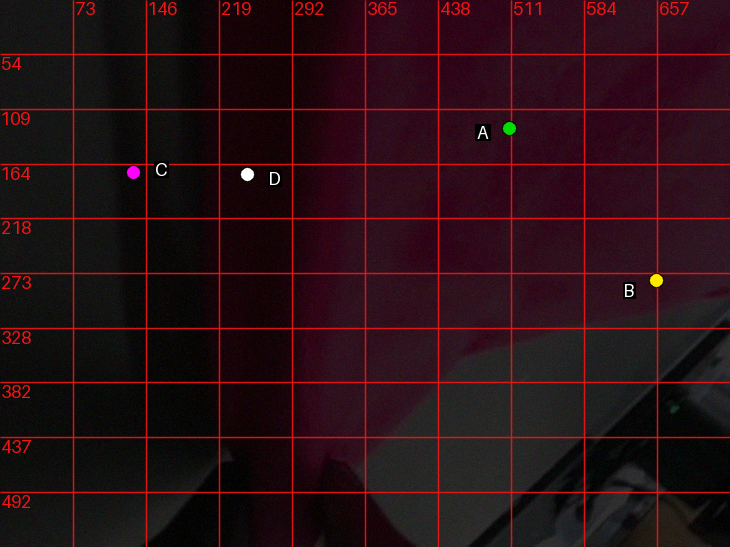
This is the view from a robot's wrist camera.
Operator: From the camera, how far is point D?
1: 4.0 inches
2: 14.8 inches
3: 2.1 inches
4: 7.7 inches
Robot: 1
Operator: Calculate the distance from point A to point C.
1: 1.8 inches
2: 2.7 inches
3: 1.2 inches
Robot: 2
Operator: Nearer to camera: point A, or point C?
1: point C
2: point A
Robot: 1
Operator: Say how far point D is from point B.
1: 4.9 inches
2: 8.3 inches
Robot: 1
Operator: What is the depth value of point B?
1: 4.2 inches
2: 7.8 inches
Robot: 2
